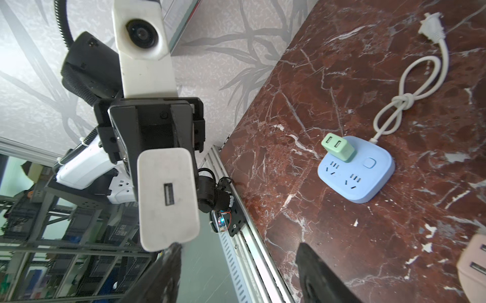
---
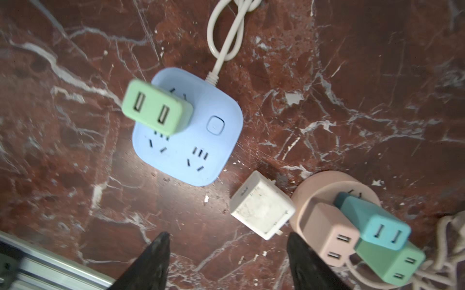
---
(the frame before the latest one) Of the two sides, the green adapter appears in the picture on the right.
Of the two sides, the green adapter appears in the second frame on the left.
